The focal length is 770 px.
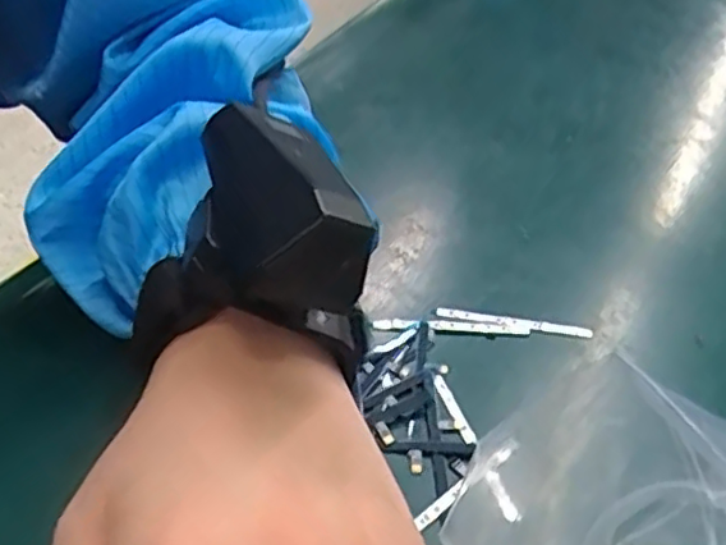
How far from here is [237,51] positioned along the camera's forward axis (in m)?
0.266

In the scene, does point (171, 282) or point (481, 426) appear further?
point (481, 426)

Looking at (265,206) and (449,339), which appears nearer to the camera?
(265,206)

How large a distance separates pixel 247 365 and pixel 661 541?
132mm

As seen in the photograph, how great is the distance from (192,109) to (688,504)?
0.637ft

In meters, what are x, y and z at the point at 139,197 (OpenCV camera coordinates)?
(-0.072, -0.024, 0.248)

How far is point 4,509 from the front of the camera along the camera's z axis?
0.257m

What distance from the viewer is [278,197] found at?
0.199m

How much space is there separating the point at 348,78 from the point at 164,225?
242mm

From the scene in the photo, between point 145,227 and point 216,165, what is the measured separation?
0.042 m

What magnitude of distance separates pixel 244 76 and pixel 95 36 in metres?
0.072

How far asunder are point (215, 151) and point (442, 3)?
378 mm

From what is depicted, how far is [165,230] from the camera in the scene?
0.253 metres

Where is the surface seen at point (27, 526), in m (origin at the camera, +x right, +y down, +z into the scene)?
(-0.111, 0.084, 0.256)

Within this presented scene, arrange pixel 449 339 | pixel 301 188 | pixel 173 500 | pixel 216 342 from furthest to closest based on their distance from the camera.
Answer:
1. pixel 449 339
2. pixel 216 342
3. pixel 301 188
4. pixel 173 500

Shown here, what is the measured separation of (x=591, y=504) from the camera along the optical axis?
229mm

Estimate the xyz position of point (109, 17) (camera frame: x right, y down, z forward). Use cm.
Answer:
(-9.6, -9.7, 29.2)

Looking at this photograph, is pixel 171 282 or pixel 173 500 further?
pixel 171 282

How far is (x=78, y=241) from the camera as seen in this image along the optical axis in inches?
10.54

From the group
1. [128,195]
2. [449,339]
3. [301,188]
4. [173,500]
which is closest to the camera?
[173,500]

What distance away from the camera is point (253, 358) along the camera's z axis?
0.216 m

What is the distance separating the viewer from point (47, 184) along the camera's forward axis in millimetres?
273

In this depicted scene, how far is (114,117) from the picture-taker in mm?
269
